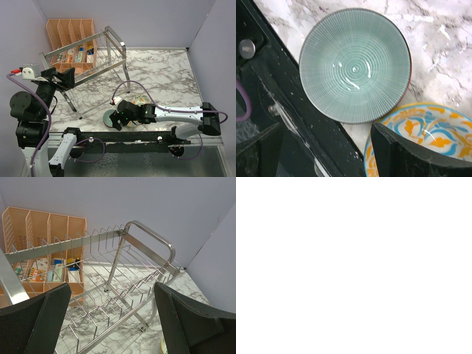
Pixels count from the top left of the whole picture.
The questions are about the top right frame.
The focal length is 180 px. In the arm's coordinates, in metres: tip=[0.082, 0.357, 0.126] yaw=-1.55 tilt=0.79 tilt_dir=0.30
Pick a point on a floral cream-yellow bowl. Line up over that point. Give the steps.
Floral cream-yellow bowl: pixel (430, 140)
Spot straight below the gripper: (339, 116)
Offset right in the picture ≈ 0.102 m
Offset up in the picture ≈ -0.034 m
Picture right, in the arm's axes = (cos(yaw), sin(yaw)) = (cos(-1.55), sin(-1.55)) = (0.021, -1.000)
Picture up, in the arm's axes = (-sin(yaw), cos(yaw)) = (1.000, 0.021)
Move = offset right × picture right + offset up × picture up = 0.102 × (0.021, -1.000) + (-0.034) × (1.000, 0.021) = (-0.032, -0.103) m
New position = tip + move = (0.082, 0.357) + (-0.032, -0.103) = (0.050, 0.254) m
Distance to move = √((-0.032)² + (-0.103)²) = 0.108 m
Lined up before moving (within 0.02 m)? 0.108 ≥ 0.02, so no
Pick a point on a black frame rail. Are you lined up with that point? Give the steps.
Black frame rail: pixel (302, 144)
Spot straight below the gripper: (339, 116)
Offset right in the picture ≈ -0.077 m
Offset up in the picture ≈ -0.062 m
Picture right, in the arm's axes = (cos(yaw), sin(yaw)) = (cos(-1.55), sin(-1.55)) = (0.021, -1.000)
Picture up, in the arm's axes = (-sin(yaw), cos(yaw)) = (1.000, 0.021)
Move = offset right × picture right + offset up × picture up = -0.077 × (0.021, -1.000) + (-0.062) × (1.000, 0.021) = (-0.064, 0.076) m
New position = tip + move = (0.082, 0.357) + (-0.064, 0.076) = (0.018, 0.433) m
Distance to move = √((-0.064)² + 0.076²) = 0.099 m
Lined up (within 0.02 m)? 0.099 ≥ 0.02, so no
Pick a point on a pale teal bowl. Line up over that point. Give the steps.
Pale teal bowl: pixel (355, 67)
Spot straight below the gripper: (339, 116)
Offset right in the picture ≈ 0.010 m
Offset up in the picture ≈ 0.054 m
Picture right, in the arm's axes = (cos(yaw), sin(yaw)) = (cos(-1.55), sin(-1.55)) = (0.021, -1.000)
Picture up, in the arm's axes = (-sin(yaw), cos(yaw)) = (1.000, 0.021)
Move = offset right × picture right + offset up × picture up = 0.010 × (0.021, -1.000) + 0.054 × (1.000, 0.021) = (0.054, -0.009) m
New position = tip + move = (0.082, 0.357) + (0.054, -0.009) = (0.136, 0.348) m
Distance to move = √(0.054² + (-0.009)²) = 0.055 m
Lined up before moving (within 0.02 m)? 0.055 ≥ 0.02, so no
